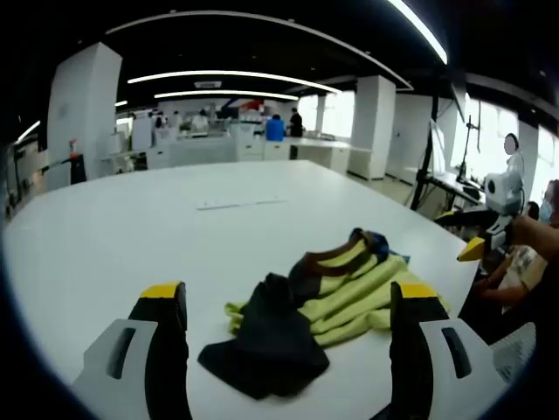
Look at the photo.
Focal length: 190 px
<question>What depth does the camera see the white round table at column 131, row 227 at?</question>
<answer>36.9 cm.</answer>
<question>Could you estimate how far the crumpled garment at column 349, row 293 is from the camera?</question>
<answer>26.3 cm.</answer>
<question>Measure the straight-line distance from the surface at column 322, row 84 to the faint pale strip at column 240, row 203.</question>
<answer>552.4 cm.</answer>
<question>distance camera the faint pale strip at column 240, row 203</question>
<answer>55.6 cm.</answer>
